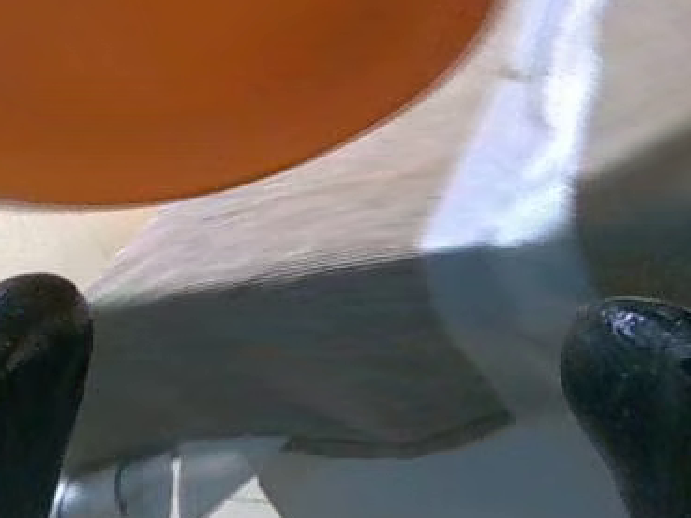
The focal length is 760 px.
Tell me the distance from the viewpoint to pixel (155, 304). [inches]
12.5
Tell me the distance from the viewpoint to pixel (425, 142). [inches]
12.9
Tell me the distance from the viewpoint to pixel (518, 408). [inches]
11.3
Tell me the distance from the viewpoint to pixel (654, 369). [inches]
3.4
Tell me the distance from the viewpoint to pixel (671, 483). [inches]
3.3
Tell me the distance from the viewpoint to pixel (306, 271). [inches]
10.8
